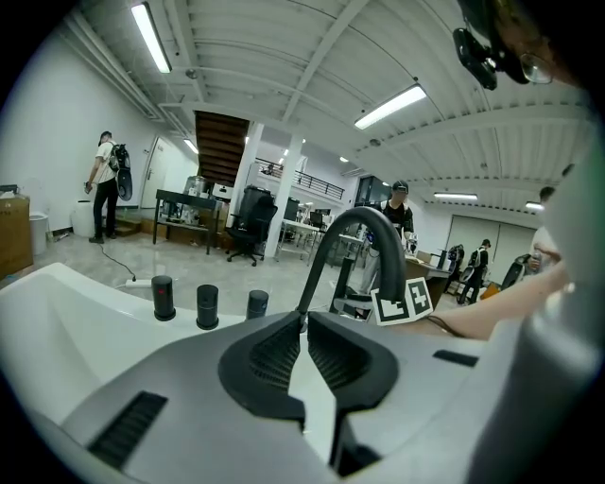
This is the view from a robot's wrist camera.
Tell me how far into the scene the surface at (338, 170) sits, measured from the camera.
about 19.0 feet
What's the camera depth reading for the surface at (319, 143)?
about 9.4 feet
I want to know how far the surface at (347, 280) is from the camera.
about 1.1 feet
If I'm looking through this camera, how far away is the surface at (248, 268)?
about 6.7 feet
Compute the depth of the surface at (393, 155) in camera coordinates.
about 9.0 feet
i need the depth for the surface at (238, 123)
about 8.5 feet
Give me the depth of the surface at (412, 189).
about 12.7 feet
